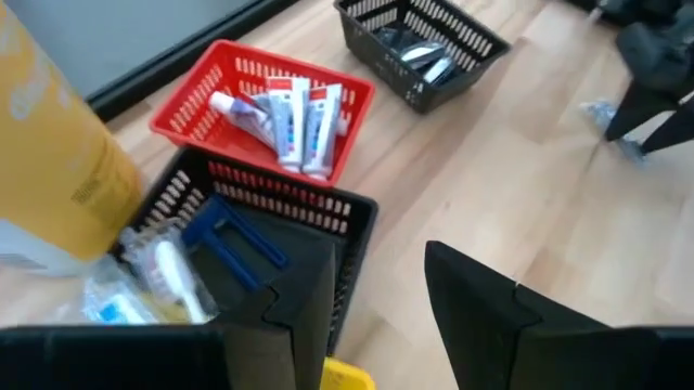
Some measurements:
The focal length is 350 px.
fingertips to the dark blue stick at (253, 235) under 470 mm? -> Yes
Is the red basket at (185, 108) left or right of the gripper, and by how much? Report lengths in mm. Roughly is fine. -> 150 mm left
The red basket at (185, 108): how far in front of the fingers, along the direction the hand points? Report lengths in mm. Roughly is fine. -> 208 mm
